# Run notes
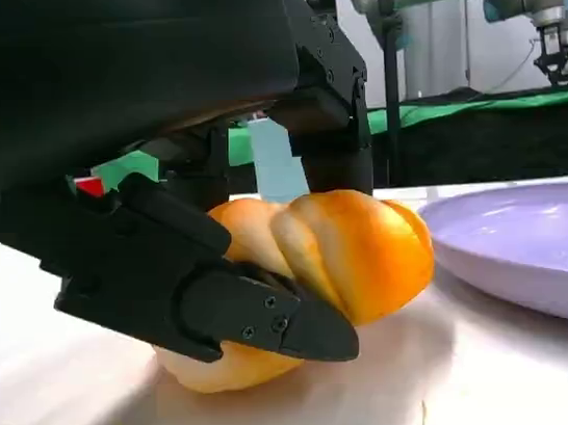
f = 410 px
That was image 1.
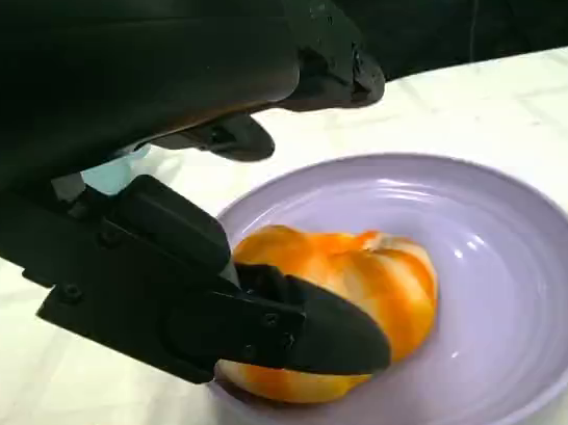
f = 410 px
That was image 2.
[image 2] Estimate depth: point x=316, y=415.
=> 163 mm
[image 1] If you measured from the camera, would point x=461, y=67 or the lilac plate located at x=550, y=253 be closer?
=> the lilac plate located at x=550, y=253
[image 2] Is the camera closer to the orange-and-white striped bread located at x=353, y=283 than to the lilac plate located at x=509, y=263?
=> yes
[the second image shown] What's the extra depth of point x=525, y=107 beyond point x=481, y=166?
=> 109 mm
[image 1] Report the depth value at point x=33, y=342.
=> 192 mm
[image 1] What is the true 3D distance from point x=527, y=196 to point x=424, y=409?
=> 218 mm
